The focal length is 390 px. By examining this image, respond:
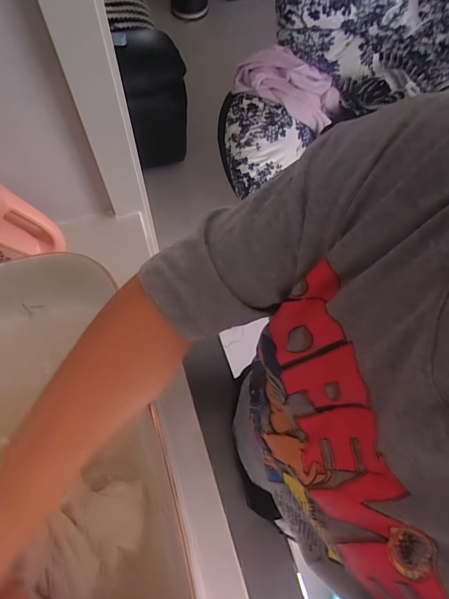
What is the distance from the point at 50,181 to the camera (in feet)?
1.766

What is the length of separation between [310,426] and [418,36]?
147.2 centimetres

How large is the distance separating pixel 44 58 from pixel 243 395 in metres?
0.461

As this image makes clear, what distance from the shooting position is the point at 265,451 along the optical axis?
403mm

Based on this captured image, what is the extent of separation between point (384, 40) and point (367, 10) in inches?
4.48

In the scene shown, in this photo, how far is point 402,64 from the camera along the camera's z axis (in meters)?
1.321

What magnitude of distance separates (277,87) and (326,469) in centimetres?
123.7

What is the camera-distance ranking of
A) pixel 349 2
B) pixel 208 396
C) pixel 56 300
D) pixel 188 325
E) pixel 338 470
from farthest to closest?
pixel 349 2, pixel 208 396, pixel 56 300, pixel 188 325, pixel 338 470

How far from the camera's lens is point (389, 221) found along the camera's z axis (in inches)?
9.14

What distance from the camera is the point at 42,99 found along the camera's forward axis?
0.442 m

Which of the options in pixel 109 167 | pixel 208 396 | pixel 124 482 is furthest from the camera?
pixel 208 396

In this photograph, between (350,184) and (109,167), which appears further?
(109,167)

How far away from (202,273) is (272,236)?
0.069 metres

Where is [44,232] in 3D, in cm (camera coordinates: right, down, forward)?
(-23.4, -8.7, 50.3)

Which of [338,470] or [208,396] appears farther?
[208,396]

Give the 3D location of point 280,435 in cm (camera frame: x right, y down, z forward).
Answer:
(5.0, 12.2, 35.3)

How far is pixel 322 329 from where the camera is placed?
0.912 feet

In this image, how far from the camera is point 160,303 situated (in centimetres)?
32.9

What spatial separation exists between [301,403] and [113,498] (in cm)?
22.1

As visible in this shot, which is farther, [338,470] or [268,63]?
[268,63]

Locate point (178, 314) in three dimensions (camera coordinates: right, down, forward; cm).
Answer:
(-4.0, 1.3, 33.4)

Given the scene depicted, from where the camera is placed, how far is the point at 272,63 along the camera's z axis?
1.315 m

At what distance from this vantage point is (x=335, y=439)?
294mm
